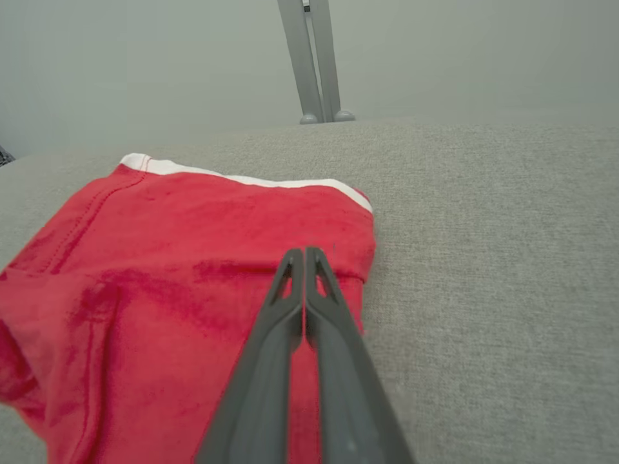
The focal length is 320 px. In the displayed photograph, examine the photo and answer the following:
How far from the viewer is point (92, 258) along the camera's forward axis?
15.0 centimetres

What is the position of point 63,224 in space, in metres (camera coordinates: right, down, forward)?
(-0.132, -0.004, 0.160)

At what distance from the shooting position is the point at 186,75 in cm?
62.7

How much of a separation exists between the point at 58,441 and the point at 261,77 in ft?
2.029

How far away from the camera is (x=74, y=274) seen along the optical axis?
0.141 metres

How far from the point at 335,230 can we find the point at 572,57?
564 mm

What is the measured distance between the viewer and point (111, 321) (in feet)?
0.433

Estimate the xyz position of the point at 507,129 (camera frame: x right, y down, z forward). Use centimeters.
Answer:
(15.7, -8.2, 25.7)

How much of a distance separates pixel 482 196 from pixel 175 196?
0.597ft

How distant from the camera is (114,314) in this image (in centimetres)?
13.4

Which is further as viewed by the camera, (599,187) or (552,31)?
(552,31)

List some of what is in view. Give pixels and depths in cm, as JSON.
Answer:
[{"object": "garment", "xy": [169, 289], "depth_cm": 13.4}]

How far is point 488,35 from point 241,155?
0.439 m

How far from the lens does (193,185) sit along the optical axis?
174 millimetres

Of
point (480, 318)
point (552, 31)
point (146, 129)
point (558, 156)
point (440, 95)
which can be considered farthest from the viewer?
point (146, 129)

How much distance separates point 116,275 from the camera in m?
0.140

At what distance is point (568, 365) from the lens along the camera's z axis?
12.8cm

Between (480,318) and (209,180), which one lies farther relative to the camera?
(209,180)
